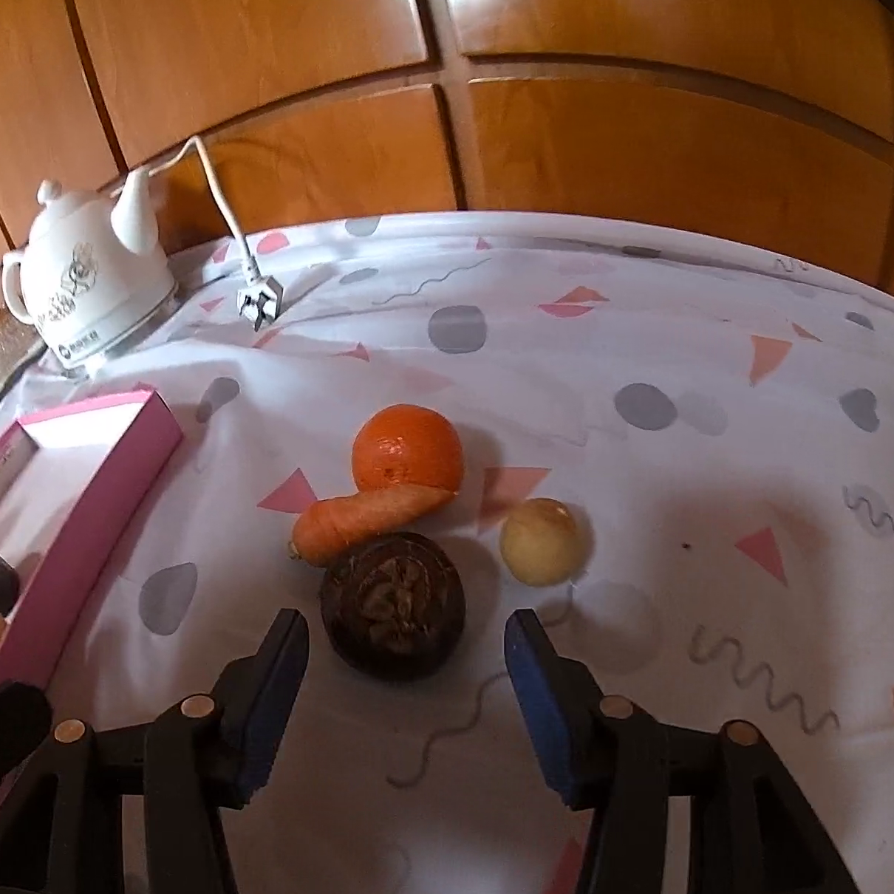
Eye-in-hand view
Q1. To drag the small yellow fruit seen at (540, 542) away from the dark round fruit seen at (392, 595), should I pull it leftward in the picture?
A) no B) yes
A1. A

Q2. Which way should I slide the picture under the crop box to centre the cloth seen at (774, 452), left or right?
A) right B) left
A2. B

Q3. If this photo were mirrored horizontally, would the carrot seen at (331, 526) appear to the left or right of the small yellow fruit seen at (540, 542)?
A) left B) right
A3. B

